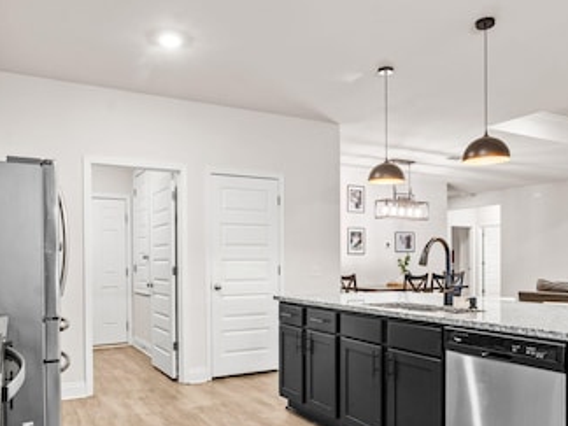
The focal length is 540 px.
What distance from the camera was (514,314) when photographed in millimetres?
2608

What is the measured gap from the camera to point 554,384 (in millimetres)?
2019

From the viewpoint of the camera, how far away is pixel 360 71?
445 cm

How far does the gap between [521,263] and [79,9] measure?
9459 millimetres

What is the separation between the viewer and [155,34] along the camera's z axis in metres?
3.76

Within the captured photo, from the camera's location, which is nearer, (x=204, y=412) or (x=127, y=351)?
(x=204, y=412)

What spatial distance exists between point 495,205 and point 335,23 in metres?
8.73

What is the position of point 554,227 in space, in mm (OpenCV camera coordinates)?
(5001, 281, 9955)

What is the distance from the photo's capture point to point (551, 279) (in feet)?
32.1

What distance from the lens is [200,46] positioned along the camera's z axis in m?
3.95

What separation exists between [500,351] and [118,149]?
3666 mm

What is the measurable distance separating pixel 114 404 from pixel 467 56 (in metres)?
3.83

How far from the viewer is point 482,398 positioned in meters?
2.31

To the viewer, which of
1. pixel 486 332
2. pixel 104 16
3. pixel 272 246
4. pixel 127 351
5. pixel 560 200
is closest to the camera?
pixel 486 332

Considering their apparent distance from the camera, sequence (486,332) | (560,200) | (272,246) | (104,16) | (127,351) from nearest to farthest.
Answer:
(486,332), (104,16), (272,246), (127,351), (560,200)

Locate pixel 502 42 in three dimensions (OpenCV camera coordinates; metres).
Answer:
(1.53, -1.18, 3.88)

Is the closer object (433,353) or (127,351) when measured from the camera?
(433,353)

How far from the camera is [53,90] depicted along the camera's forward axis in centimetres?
461

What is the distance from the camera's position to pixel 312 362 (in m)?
3.60

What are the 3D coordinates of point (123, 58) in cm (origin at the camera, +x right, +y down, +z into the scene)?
(-120, -114, 416)

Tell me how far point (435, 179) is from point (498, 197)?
1.87 meters

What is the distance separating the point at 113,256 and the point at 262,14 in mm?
4572

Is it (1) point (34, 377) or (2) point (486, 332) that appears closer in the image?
(2) point (486, 332)
